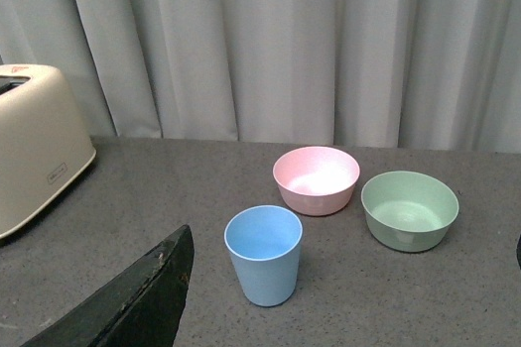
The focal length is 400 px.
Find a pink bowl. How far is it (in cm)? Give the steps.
Pixel: (316, 177)
Edge pixels: (275, 181), (357, 181)
Apparent size = 357 - 275 = 82 px
Real size ≈ 11.6 cm
Distance from the camera = focal length × real size / apparent size = 400 × 11.6 / 82 = 56.6 cm
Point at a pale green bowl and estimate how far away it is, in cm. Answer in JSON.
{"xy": [409, 208], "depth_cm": 54.3}
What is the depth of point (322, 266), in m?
0.462
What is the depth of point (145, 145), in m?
0.705
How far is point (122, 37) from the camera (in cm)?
61.4
